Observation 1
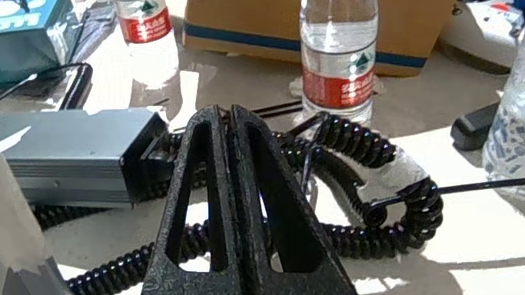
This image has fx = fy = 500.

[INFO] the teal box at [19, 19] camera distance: 602 mm
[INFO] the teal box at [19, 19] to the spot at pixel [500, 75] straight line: 584 mm
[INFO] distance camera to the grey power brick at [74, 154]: 408 mm
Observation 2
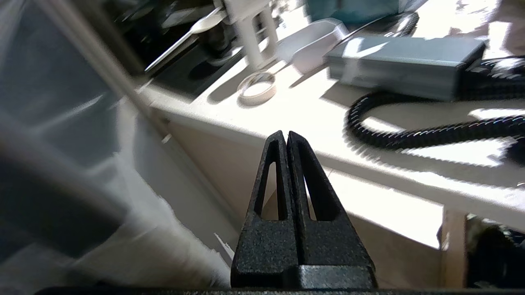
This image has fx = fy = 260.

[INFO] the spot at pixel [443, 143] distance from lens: 320 mm
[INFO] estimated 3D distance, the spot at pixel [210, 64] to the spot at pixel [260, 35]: 186 mm
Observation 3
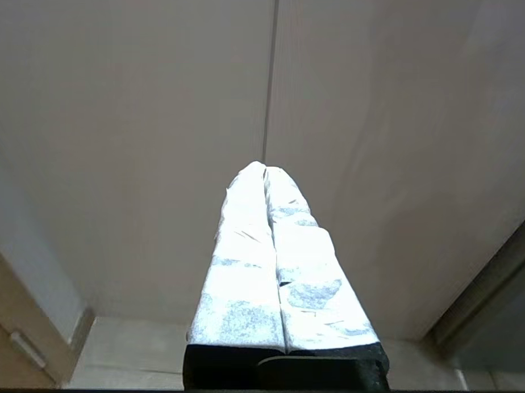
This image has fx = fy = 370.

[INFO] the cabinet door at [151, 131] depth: 547 mm
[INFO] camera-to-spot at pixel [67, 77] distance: 478 mm
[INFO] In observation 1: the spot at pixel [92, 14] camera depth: 756 mm
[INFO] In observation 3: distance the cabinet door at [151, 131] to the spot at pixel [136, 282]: 462 mm
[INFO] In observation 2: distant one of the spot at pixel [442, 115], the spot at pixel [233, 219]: the spot at pixel [233, 219]
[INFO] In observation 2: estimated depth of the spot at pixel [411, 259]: 1038 mm
